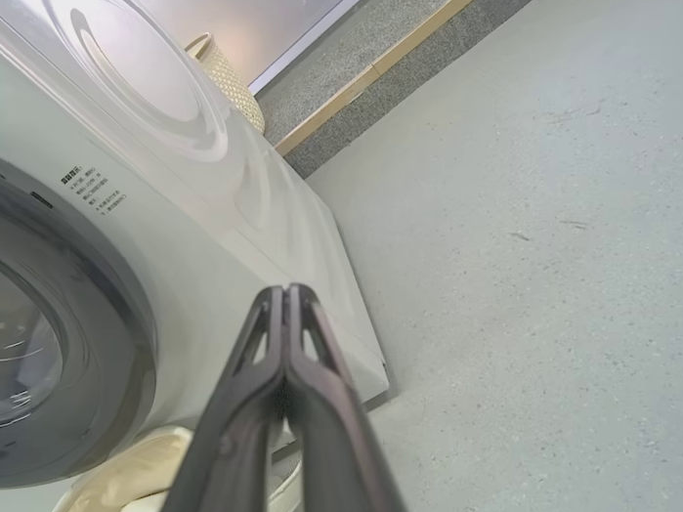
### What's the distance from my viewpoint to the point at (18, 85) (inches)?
around 13 in

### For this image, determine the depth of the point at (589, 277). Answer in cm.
around 61 cm

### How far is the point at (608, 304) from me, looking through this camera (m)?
around 0.57 m

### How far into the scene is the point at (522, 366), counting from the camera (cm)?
around 59 cm

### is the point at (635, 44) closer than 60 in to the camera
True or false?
true

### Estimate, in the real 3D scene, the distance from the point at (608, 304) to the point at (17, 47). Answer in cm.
around 63 cm

